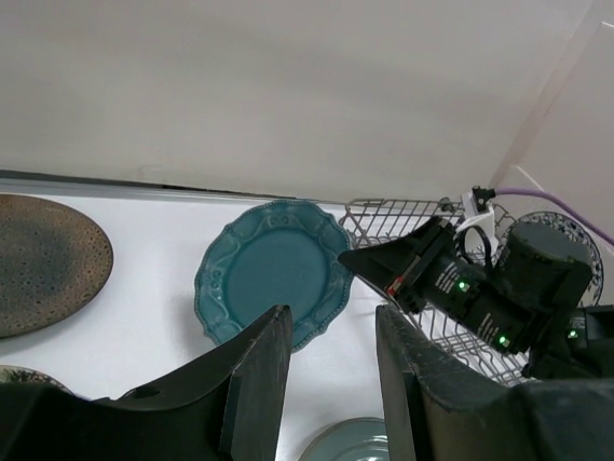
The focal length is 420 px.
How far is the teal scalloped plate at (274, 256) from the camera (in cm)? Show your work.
True size ≈ 17.8 cm
Opposite edges: (201, 266), (351, 281)
Size in the image = √((351 − 201)² + (281 − 266)²) = 151 px
Distance from the camera = focal length × true size / size in the image = 420 × 17.8 / 151 = 49.5 cm
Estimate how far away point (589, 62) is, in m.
0.856
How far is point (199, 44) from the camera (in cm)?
60.5
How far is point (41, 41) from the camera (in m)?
0.532
